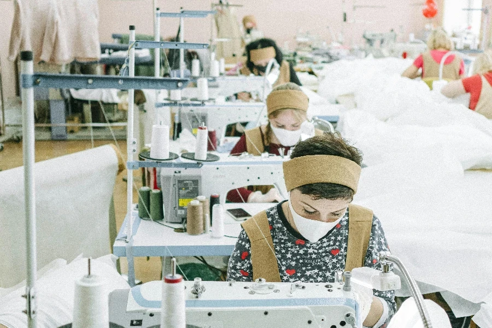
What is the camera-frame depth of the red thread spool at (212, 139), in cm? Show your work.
Opposite edges: (212, 130), (212, 151)
Physical size across the view ≈ 13.4 cm
Size in pixels = 151 - 130 = 21 px
Focal length ≈ 550 px
Depth = focal length * physical size / size in pixels = 550 * 13.4 / 21 = 351.0 cm
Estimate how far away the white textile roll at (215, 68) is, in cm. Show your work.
Opposite edges: (214, 59), (214, 77)
Physical size across the view ≈ 15.4 cm
Size in pixels = 77 - 59 = 18 px
Depth = focal length * physical size / size in pixels = 550 * 15.4 / 18 = 470.6 cm
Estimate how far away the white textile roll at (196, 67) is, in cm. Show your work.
Opposite edges: (195, 58), (195, 77)
Physical size across the view ≈ 16.9 cm
Size in pixels = 77 - 58 = 19 px
Depth = focal length * physical size / size in pixels = 550 * 16.9 / 19 = 489.2 cm
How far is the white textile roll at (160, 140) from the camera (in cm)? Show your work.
Opposite edges: (161, 124), (159, 159)
Physical size across the view ≈ 13.8 cm
Size in pixels = sqrt((161 - 159)^2 + (159 - 124)^2) = 35 px
Depth = focal length * physical size / size in pixels = 550 * 13.8 / 35 = 216.9 cm
